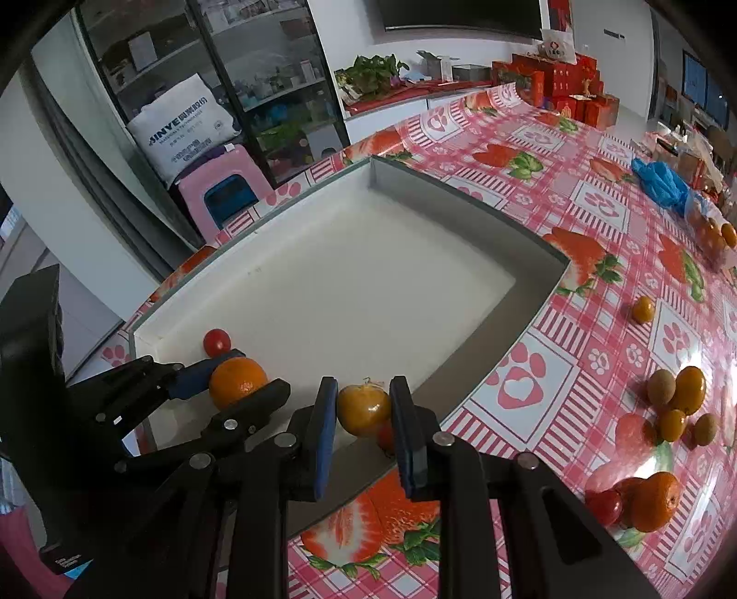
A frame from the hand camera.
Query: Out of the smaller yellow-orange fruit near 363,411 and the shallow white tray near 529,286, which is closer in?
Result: the smaller yellow-orange fruit
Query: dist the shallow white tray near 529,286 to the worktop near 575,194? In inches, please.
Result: about 6.7 in
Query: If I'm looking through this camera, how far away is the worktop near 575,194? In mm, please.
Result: about 227 mm
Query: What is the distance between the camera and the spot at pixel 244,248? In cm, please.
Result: about 23.0 cm
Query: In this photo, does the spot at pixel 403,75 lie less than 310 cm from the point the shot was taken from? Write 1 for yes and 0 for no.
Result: 1
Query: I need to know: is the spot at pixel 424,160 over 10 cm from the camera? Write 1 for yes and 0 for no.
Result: 1
